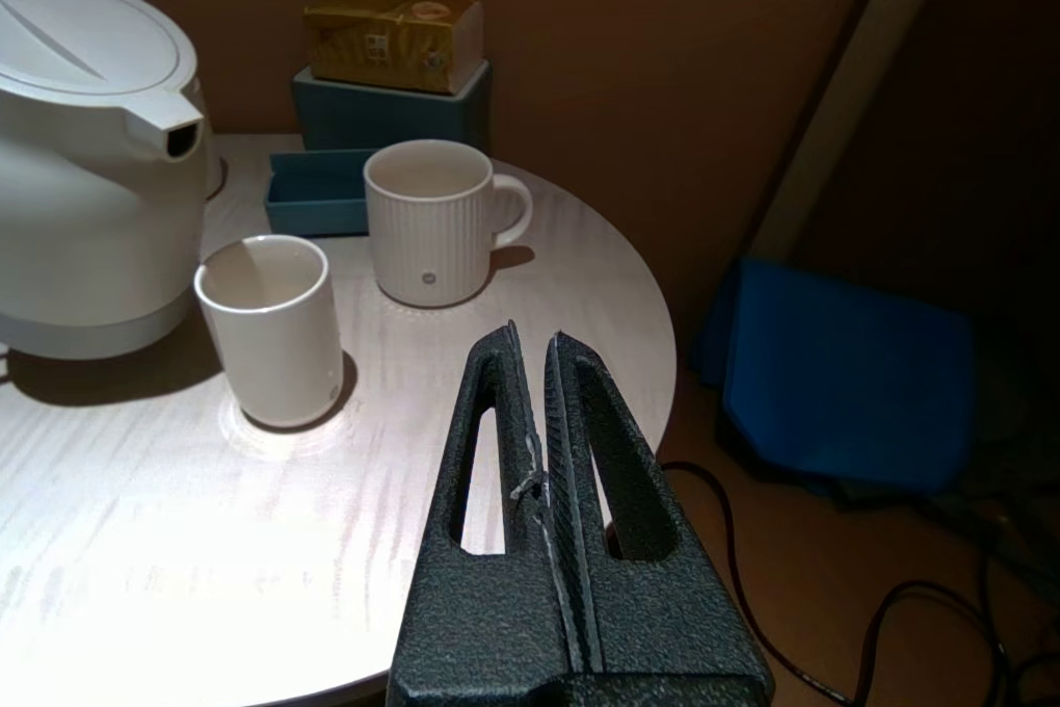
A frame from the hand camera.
Input: Sweeping your eyes right to left across the picture, which one do you see second, the spout or the handled white mug? Answer in JSON.
Output: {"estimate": "the spout"}
Input: Trimming one side off the image so that the spout is cut out, which side goes, the left or right? Answer in JSON.
Output: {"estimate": "left"}
Input: Suppose the right arm holds the spout and the left arm holds the handled white mug, each across its width. Which arm has its fingers closer together, right arm or left arm? Answer in JSON.
Output: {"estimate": "right arm"}
Input: If a sonar at the camera pinged, whose echo would come back last, the handled white mug or the spout? Answer in JSON.
Output: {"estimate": "the handled white mug"}
Input: If the handled white mug is ranked as more distant from the camera than the spout, is that ranking wrong or correct? Answer in JSON.
Output: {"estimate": "correct"}
Input: Suppose a life-size photo of the spout is scaled to the real-world size of the handled white mug. Does it get enlarged? Answer in JSON.
Output: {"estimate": "yes"}
